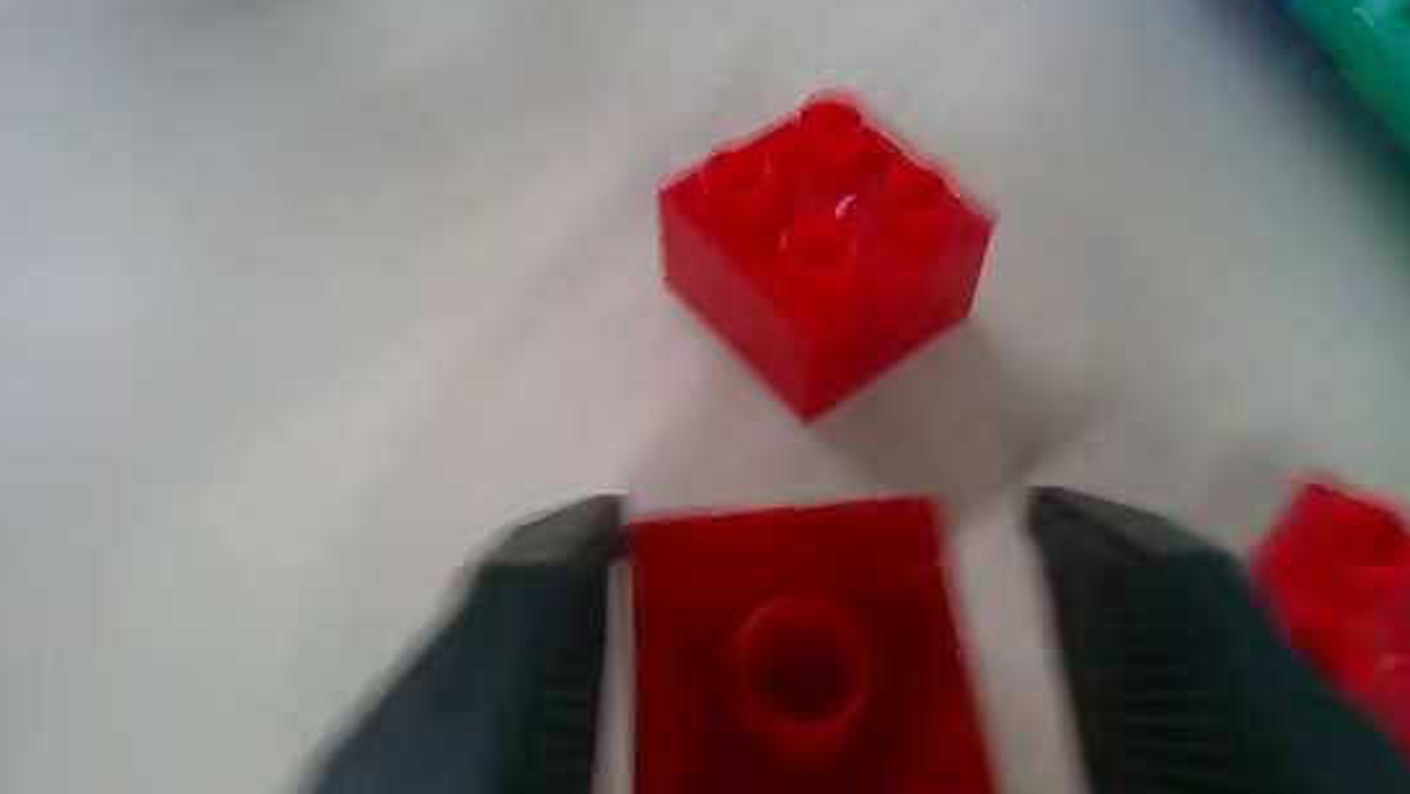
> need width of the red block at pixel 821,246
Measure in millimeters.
38 millimeters
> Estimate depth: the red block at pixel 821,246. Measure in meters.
0.128 meters
